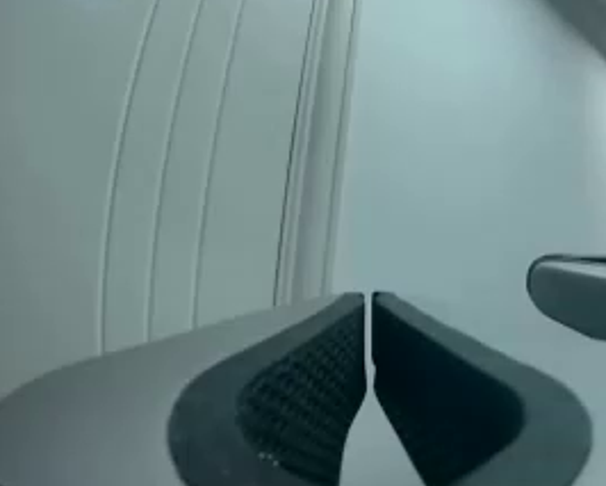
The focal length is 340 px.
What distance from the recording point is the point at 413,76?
74.7cm

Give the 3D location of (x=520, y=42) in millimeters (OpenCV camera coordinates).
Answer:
(790, -688, 936)

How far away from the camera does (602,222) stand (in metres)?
1.40

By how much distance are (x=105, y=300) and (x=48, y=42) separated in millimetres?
434

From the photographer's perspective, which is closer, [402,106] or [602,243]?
[402,106]

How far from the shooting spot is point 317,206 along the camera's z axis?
690 millimetres

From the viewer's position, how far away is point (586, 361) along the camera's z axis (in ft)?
4.56

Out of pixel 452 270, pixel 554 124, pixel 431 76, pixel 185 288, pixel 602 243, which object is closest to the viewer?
pixel 185 288

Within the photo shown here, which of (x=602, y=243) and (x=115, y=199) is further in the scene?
(x=602, y=243)

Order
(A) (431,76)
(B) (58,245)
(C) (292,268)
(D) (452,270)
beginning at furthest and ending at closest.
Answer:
1. (D) (452,270)
2. (A) (431,76)
3. (C) (292,268)
4. (B) (58,245)

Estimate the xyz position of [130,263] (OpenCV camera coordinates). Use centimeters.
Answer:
(-28.8, 4.5, 58.3)

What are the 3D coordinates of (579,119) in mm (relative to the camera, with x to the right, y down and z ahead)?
(1266, -486, 1196)

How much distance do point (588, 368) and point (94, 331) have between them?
6.395ft

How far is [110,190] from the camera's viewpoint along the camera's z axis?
1.795 feet

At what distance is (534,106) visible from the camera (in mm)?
1008

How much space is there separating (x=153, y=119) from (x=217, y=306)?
0.35 m

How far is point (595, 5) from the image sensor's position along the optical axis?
4.221 ft

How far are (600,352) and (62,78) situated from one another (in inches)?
89.07

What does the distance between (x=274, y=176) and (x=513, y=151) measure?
0.82 m

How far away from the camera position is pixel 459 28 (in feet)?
2.60

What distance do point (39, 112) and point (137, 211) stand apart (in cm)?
22.7

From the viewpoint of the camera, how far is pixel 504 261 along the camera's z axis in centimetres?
100.4

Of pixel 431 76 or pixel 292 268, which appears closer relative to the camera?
pixel 292 268
